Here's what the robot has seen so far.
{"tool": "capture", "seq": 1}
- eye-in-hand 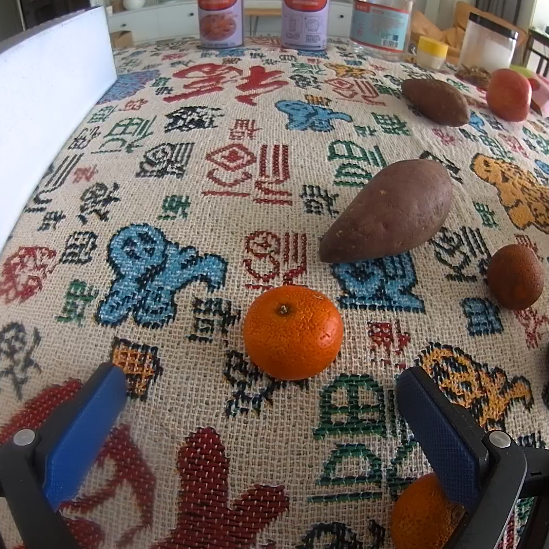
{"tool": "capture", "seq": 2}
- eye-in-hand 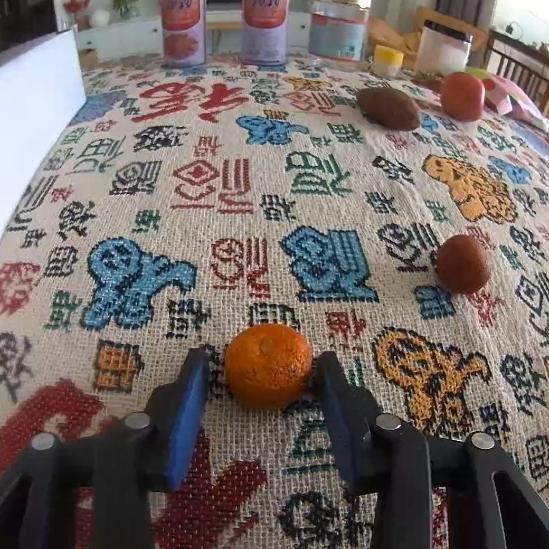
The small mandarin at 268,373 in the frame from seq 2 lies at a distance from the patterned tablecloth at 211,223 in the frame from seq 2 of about 10.3cm.
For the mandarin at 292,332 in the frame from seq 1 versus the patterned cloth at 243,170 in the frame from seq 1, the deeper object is the patterned cloth.
